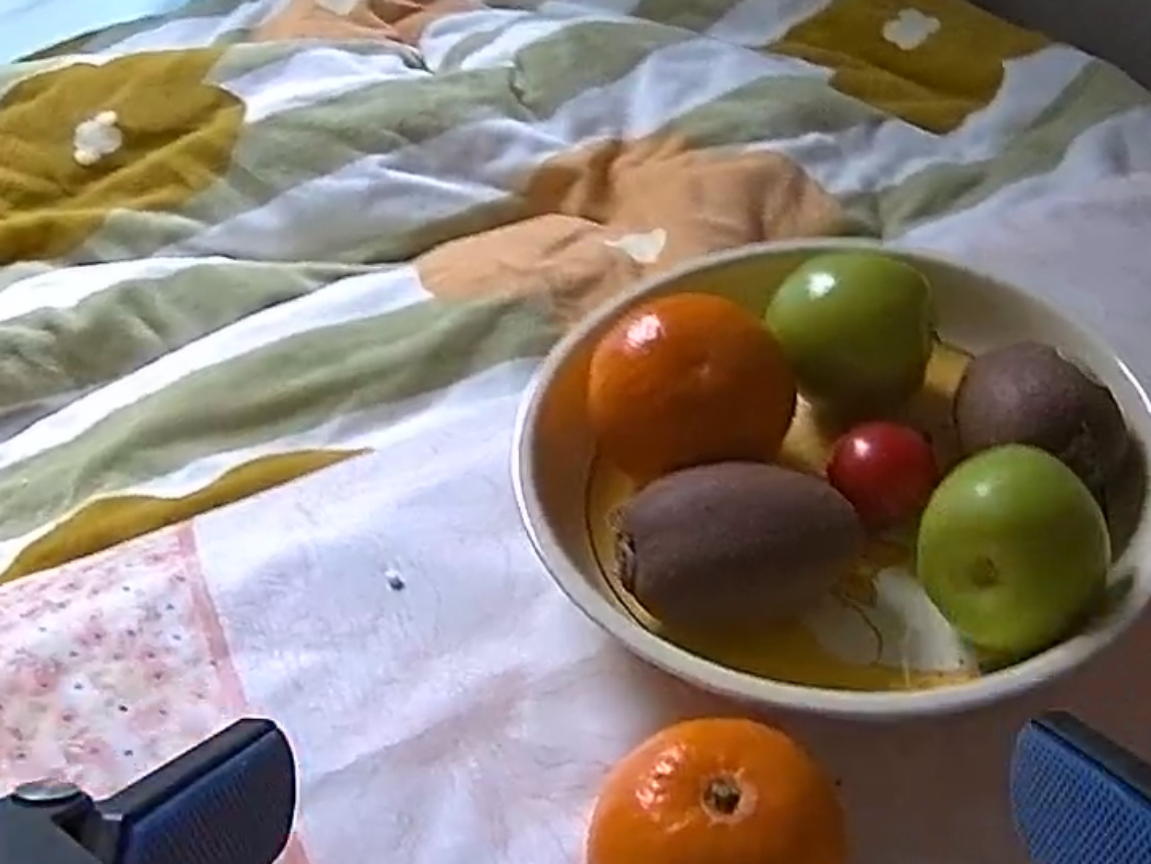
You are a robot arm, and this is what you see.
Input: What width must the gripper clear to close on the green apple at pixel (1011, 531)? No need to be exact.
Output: ~5cm
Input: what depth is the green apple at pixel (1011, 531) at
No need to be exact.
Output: ~29cm
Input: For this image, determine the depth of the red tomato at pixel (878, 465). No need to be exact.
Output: ~35cm
